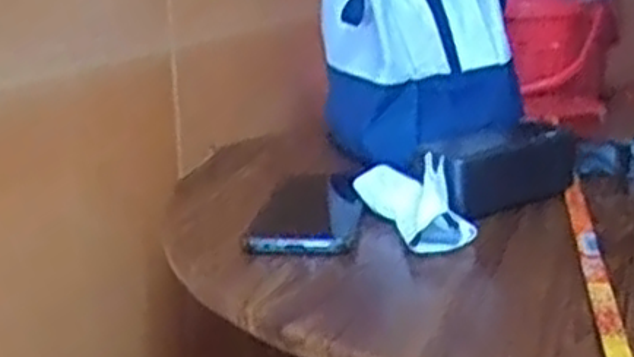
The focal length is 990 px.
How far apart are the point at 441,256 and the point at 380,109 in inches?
10.37

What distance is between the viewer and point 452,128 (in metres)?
0.91

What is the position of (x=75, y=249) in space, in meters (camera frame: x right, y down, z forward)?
(-0.210, 0.062, 0.869)

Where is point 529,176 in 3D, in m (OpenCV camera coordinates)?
(0.174, -0.002, 0.799)

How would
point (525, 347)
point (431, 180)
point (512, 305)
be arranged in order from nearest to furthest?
point (525, 347) → point (512, 305) → point (431, 180)

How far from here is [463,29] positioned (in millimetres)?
891

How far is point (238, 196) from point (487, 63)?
0.842 feet

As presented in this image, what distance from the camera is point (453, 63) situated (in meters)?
0.89

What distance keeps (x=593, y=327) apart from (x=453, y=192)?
7.70 inches

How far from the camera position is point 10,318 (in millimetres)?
804

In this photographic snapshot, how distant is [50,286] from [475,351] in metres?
0.42

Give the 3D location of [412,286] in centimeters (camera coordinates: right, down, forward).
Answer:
(6.5, 7.3, 66.8)

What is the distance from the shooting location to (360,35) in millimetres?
909

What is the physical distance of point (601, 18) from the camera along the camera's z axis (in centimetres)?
141.9

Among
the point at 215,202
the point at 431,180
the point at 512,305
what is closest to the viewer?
the point at 512,305

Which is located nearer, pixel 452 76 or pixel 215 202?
pixel 215 202

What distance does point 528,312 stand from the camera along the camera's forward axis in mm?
604

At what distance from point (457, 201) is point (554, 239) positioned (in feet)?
0.25

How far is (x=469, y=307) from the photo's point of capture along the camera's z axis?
24.59 inches

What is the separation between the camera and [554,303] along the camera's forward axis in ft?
1.98

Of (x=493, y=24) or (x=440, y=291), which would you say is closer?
(x=440, y=291)

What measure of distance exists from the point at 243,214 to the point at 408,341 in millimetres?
219

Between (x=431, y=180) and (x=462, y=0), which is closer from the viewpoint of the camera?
(x=431, y=180)
